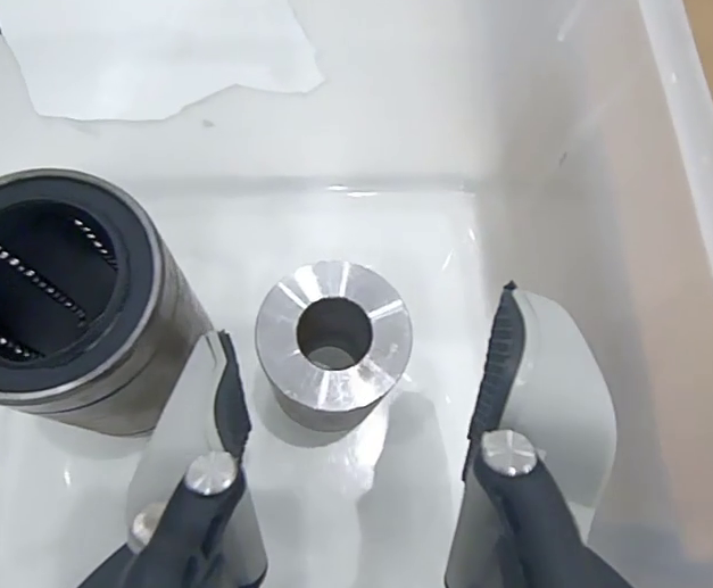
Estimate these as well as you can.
Question: How far away does the surface at (92,19) sit from the point where this was shot, in millimetres? Return JSON.
Answer: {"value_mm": 132}

Question: What's the as-the-crow-flies distance from the surface at (391,579) to the surface at (92,19), in millimetres? Return JSON.
Answer: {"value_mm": 171}

Question: Find the distance between the surface at (639,505) and the surface at (706,73). Report lengths in millimetres. Return JSON.
Answer: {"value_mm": 211}

Question: The surface at (338,505) closer than 120 mm to the lens? Return JSON.
Answer: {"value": false}

Question: So how much further back is the surface at (706,73) than the surface at (528,180), then, in millimetres? Return JSON.
Answer: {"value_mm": 65}

Question: Work out how far the surface at (540,498) is from the camera's viewpoint. Report lengths in millimetres. Return JSON.
Answer: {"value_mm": 79}

